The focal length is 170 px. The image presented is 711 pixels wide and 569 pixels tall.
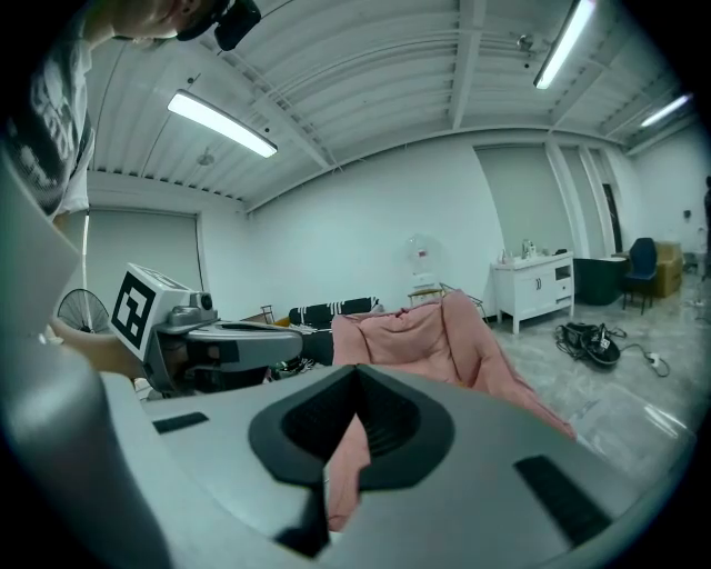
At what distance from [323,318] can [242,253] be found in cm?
189.5

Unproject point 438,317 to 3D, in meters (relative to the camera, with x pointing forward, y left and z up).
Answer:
(0.684, -0.364, -0.159)

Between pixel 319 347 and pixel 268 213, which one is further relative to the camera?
pixel 268 213

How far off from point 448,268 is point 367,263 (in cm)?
108.4

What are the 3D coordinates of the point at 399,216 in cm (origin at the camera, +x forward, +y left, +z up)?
(211.9, -58.9, 87.2)

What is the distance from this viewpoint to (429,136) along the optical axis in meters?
1.73

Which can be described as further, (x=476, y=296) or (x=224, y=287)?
(x=224, y=287)

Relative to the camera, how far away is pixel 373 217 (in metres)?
2.23

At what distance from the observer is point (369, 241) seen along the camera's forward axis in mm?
2274

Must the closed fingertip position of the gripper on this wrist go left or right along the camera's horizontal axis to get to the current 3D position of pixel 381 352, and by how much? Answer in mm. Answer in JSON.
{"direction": "right", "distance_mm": 115}

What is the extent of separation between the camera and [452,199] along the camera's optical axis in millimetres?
1884

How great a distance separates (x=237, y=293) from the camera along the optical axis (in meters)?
2.49

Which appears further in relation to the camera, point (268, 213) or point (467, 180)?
point (268, 213)

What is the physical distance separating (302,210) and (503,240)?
299.1cm

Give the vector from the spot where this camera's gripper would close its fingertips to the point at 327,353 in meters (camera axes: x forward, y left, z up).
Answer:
(1.748, 0.323, -0.800)

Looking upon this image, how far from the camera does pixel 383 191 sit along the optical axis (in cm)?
214.6

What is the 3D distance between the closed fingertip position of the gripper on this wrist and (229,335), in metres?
0.10

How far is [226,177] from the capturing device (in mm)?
1892

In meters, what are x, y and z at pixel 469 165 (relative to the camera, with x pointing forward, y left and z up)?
(1.749, -1.555, 1.587)

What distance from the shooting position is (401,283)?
2196mm

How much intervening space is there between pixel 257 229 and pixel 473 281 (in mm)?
3686

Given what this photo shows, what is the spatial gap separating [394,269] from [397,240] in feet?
1.27

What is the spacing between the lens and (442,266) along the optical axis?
2011 mm

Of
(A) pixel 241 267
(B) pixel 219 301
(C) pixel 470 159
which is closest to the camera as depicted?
(C) pixel 470 159

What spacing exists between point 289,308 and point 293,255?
0.93 meters

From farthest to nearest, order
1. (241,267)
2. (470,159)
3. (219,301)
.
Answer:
(241,267) > (219,301) > (470,159)

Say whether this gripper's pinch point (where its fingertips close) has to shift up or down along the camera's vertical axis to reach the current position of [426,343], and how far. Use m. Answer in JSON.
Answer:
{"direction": "down", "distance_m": 0.209}
